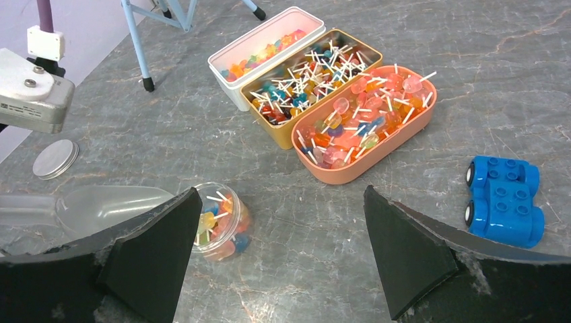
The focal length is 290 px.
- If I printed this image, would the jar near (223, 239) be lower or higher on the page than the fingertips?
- Lower.
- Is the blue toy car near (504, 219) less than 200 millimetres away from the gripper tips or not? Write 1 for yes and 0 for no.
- 0
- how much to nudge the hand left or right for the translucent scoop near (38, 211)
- 222 millimetres to the left.
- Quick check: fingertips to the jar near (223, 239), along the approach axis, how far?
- Roughly 53 millimetres.
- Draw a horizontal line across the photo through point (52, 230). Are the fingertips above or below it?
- Above.
